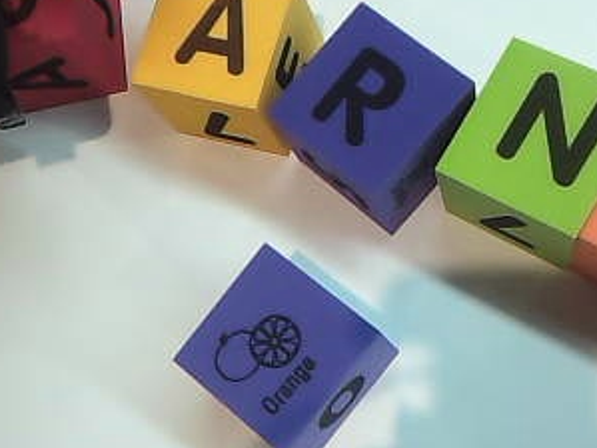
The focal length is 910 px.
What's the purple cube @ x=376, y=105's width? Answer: About 0.056 meters.
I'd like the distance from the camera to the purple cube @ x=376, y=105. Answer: About 0.312 meters.
